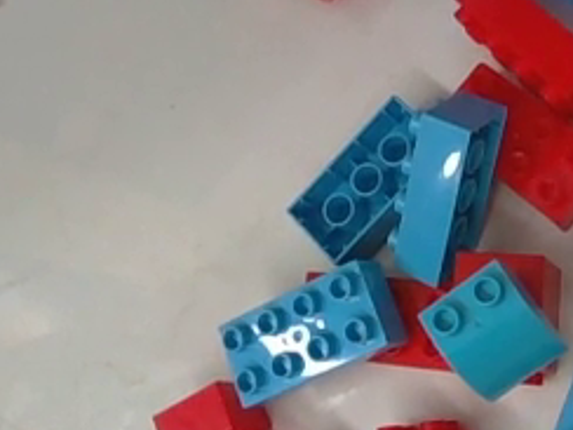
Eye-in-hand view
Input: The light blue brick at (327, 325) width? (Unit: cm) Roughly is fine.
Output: 3
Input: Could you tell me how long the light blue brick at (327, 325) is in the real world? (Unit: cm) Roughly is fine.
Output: 7
